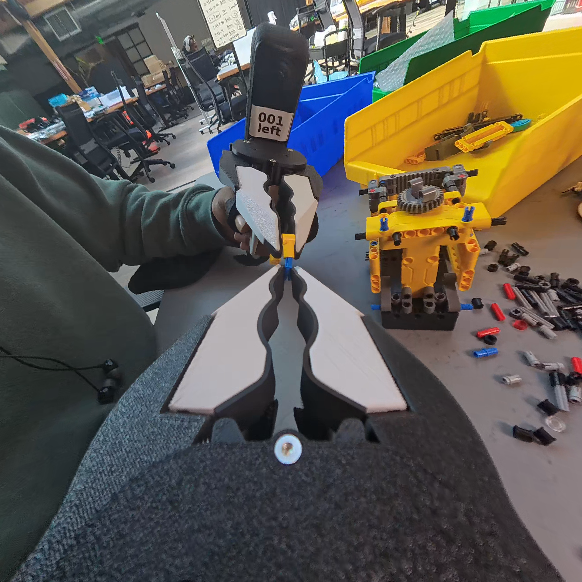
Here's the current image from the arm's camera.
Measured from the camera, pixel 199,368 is 7.4 cm away.
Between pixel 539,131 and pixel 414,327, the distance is 18.3 cm.
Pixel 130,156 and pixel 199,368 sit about 515.9 cm from each other.
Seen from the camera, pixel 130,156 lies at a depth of 396.1 cm.
